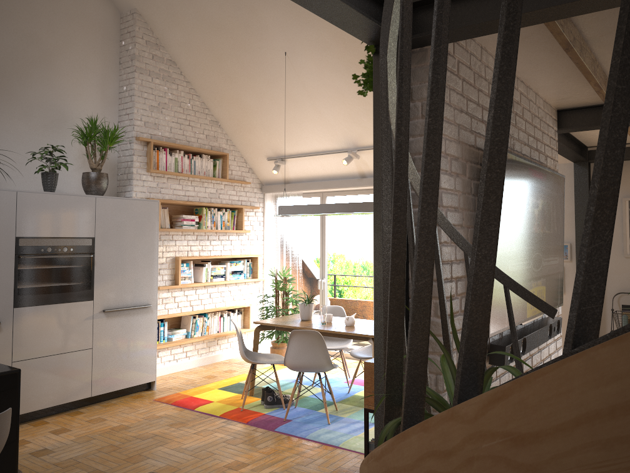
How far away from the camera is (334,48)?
564 centimetres

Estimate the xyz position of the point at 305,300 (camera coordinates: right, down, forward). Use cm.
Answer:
(-10, 66, 572)

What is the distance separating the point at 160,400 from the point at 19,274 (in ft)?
5.89

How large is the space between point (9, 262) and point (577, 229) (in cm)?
522

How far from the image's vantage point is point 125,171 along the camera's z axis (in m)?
6.31

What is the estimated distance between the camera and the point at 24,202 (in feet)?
15.6

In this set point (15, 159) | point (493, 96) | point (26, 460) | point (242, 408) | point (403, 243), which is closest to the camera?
point (493, 96)

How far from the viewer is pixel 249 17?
5.74 meters

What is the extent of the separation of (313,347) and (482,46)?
9.73 feet

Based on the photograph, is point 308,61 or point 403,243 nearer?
point 403,243

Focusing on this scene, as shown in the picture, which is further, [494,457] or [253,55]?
[253,55]

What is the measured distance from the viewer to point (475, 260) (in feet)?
2.91

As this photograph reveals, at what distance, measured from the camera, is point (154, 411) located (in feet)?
17.0

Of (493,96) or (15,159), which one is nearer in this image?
(493,96)

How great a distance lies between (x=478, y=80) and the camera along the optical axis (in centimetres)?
252

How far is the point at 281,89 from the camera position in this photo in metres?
6.39

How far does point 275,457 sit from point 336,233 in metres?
3.94

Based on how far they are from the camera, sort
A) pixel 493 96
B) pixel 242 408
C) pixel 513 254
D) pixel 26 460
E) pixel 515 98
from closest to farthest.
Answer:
pixel 493 96
pixel 513 254
pixel 515 98
pixel 26 460
pixel 242 408

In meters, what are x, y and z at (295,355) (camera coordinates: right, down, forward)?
(-0.17, 1.01, 4.81)

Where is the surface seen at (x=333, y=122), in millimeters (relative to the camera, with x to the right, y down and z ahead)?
(215, -1344, 6507)

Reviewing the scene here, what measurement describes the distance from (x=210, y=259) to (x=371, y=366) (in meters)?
5.09

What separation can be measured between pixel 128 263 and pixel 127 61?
242cm

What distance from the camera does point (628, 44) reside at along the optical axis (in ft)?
2.26
